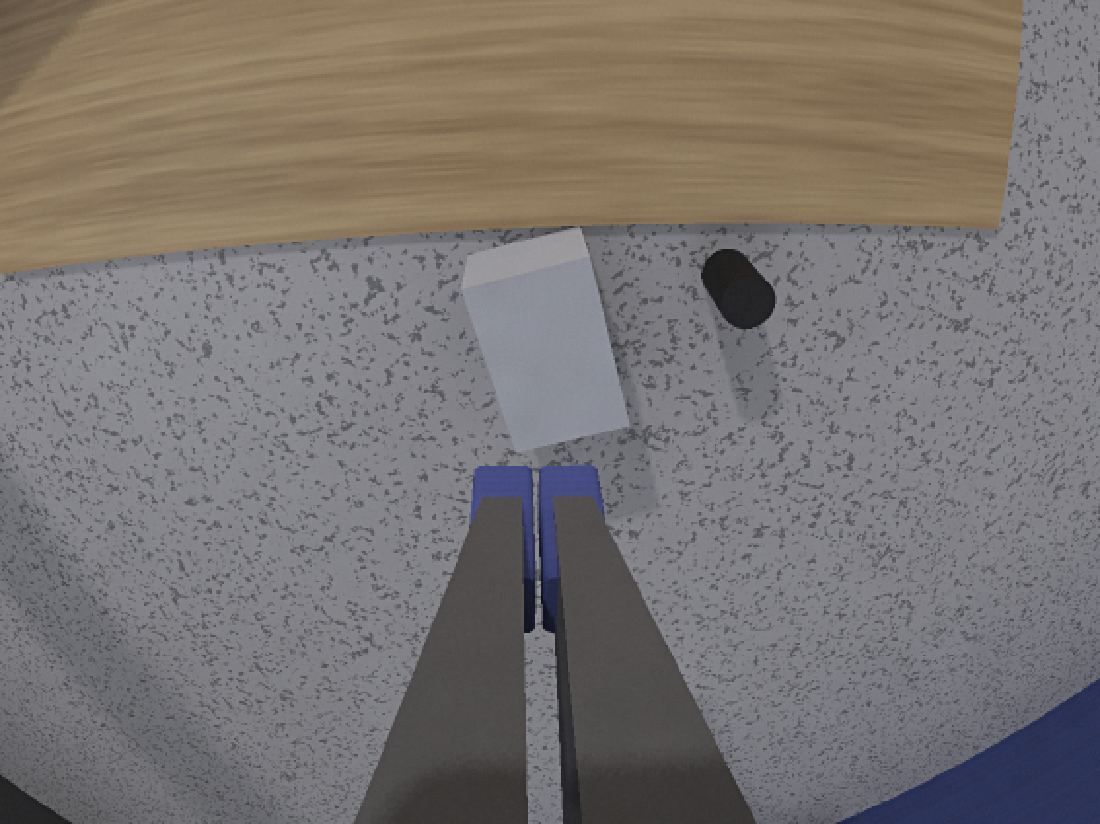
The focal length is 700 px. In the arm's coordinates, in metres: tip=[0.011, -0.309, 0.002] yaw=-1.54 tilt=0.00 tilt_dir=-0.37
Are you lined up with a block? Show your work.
Block: at (546, 339)
Going straight down, the gripper lands at: (527, 315)
Offset right in the picture ≈ 0.004 m
Offset up in the picture ≈ -0.007 m
Picture right, in the arm's axes = (cos(yaw), sin(yaw)) = (cos(-1.54), sin(-1.54)) = (0.031, -1.000)
Picture up, in the arm's axes = (-sin(yaw), cos(yaw)) = (1.000, 0.031)
Move = offset right · picture right + offset up · picture up = 0.004 · (0.031, -1.000) + (-0.007) · (1.000, 0.031) = (-0.007, -0.004) m
Goal = tip + move = (0.011, -0.309) + (-0.007, -0.004) = (0.004, -0.313) m
Distance to move = √((-0.007)² + (-0.004)²) = 0.008 m
Lined up (within 0.02 m)? 0.008 < 0.02, so yes
